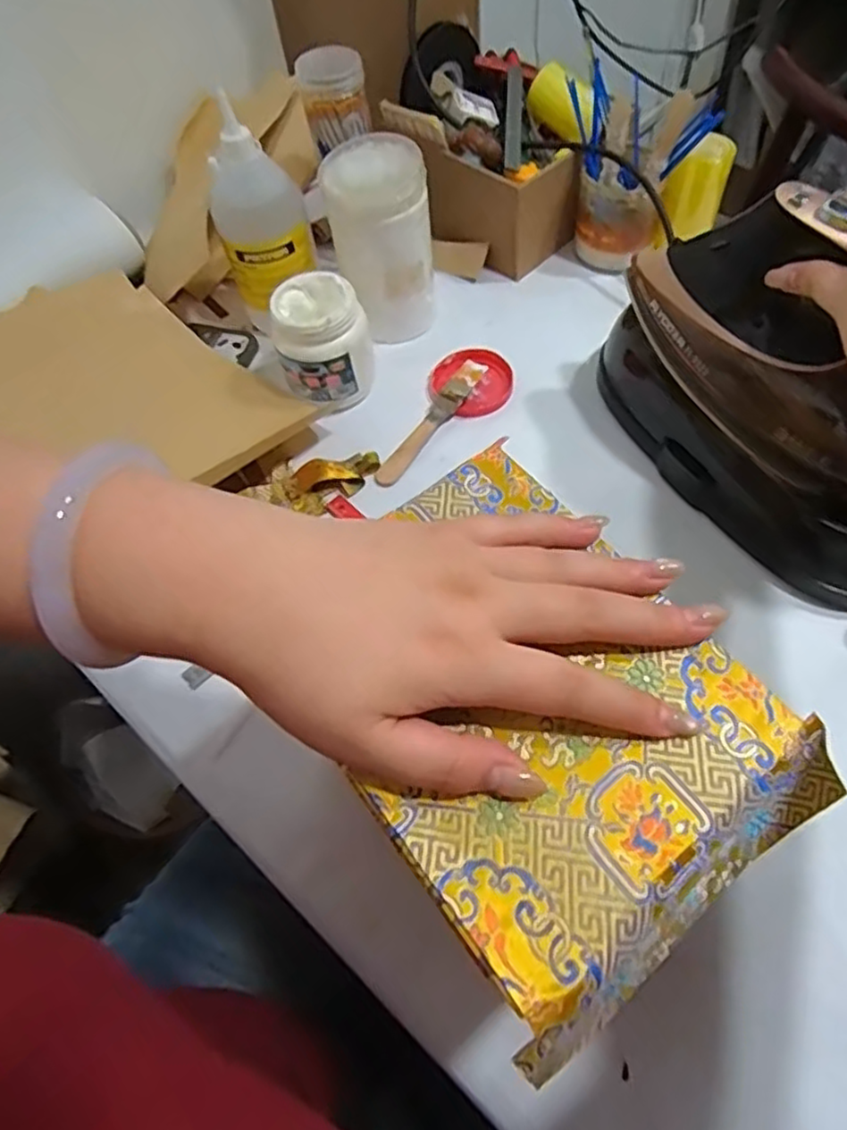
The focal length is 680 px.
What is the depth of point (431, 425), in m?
0.567
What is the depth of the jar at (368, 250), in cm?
59.7
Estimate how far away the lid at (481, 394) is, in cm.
59.9
